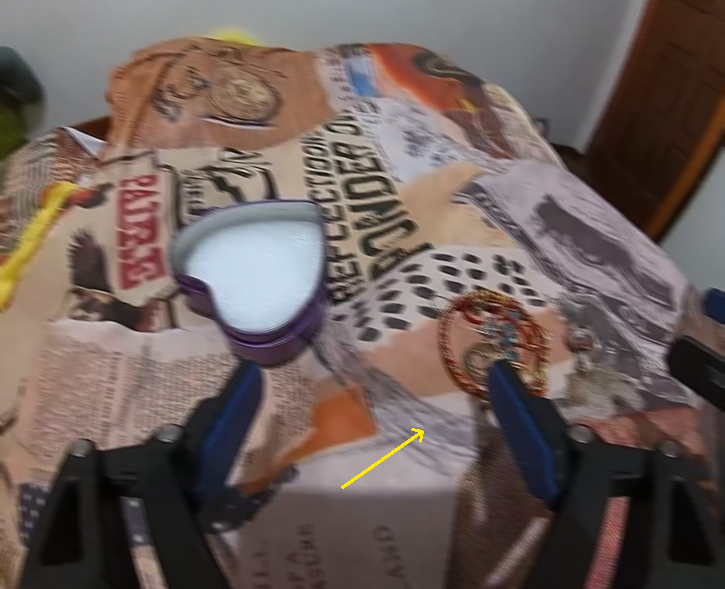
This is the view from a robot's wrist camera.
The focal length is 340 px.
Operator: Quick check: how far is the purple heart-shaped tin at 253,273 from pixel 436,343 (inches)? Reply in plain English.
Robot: Looks like 4.2 inches.
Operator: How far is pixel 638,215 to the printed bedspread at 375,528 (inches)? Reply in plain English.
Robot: Somewhere around 81.8 inches.
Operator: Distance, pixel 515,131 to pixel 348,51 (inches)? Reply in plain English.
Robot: The distance is about 16.9 inches.
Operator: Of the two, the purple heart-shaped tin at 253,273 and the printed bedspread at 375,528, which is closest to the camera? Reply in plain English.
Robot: Should be the printed bedspread.
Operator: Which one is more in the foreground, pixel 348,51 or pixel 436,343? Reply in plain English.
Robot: Pixel 436,343 is closer.
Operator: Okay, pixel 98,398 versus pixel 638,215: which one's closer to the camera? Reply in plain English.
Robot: It looks like pixel 98,398 is nearer.
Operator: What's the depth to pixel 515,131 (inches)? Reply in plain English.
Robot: It's about 20.2 inches away.
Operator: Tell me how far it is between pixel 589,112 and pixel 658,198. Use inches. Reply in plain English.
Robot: roughly 29.4 inches
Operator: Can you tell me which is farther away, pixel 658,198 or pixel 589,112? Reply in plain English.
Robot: pixel 589,112
